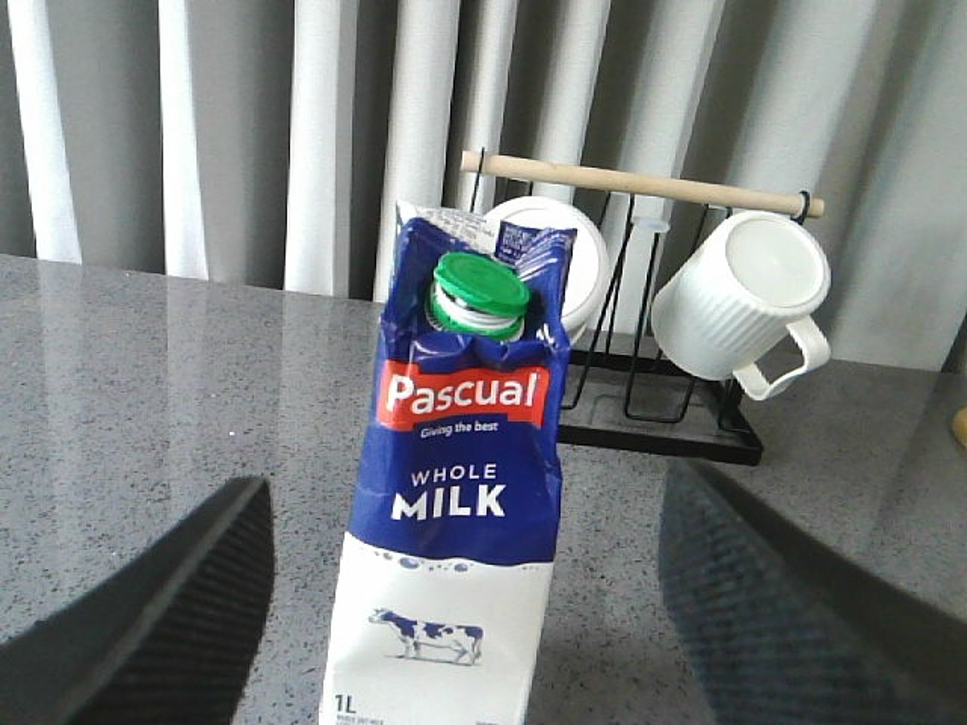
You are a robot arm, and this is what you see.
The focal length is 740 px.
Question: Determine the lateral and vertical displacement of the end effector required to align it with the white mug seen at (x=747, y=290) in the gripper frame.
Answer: right by 15.9 cm, then down by 5.9 cm

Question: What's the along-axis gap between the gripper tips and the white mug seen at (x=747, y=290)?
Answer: approximately 31.9 cm

